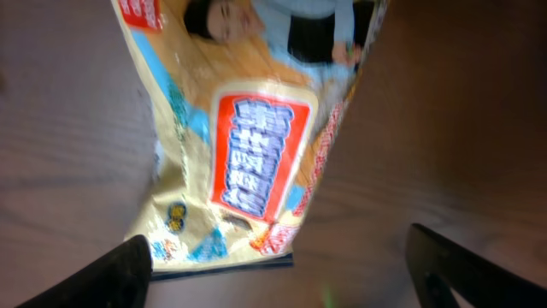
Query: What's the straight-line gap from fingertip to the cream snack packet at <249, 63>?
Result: Roughly 0.076 m
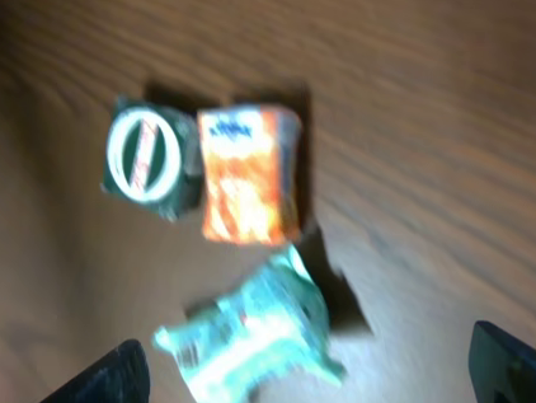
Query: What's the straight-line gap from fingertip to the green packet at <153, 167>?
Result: Roughly 0.196 m
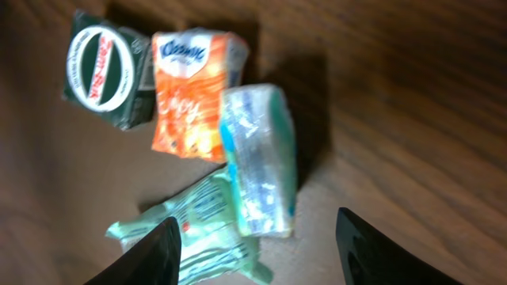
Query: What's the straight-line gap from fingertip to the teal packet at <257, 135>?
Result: Roughly 0.047 m
